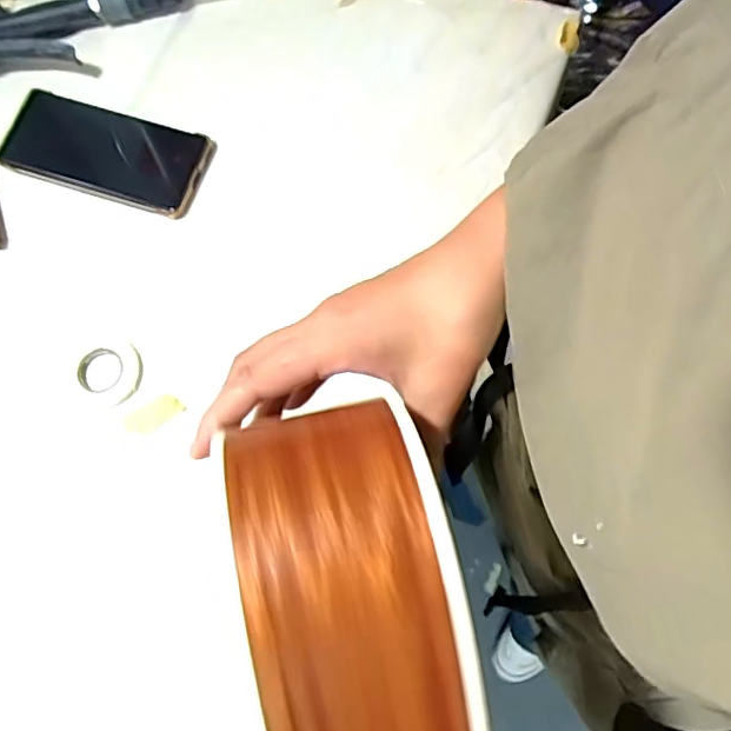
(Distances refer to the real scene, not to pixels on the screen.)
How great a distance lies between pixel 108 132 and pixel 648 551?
526 millimetres

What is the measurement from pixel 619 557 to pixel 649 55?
0.163 metres

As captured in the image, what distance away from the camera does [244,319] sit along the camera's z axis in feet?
1.719

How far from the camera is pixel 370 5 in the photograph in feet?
1.969

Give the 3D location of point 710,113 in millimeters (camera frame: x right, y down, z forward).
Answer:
(91, -66, 176)

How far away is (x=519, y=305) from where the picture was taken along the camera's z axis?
0.874ft

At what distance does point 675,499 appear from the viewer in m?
0.203

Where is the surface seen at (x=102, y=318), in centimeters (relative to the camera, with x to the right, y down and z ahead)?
(-20.0, -3.6, 51.7)

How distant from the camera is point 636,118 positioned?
7.82 inches

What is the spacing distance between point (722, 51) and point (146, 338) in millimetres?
428

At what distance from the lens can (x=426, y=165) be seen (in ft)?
1.852

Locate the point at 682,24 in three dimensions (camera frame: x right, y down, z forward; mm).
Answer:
(90, -97, 190)

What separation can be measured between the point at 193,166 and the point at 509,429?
334mm

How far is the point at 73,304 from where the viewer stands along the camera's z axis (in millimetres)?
524

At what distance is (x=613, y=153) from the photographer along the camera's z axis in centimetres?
20.6

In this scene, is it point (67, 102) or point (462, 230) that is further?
point (67, 102)

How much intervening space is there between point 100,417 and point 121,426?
1.9 centimetres

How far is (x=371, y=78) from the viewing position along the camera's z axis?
575 mm

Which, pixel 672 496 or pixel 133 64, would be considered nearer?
pixel 672 496

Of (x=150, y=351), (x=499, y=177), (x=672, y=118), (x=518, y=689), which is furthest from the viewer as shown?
(x=518, y=689)

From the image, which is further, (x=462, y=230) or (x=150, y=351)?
(x=150, y=351)

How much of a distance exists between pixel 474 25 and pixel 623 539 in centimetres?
50.3

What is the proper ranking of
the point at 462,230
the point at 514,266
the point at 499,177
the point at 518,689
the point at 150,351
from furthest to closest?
the point at 518,689 → the point at 499,177 → the point at 150,351 → the point at 462,230 → the point at 514,266
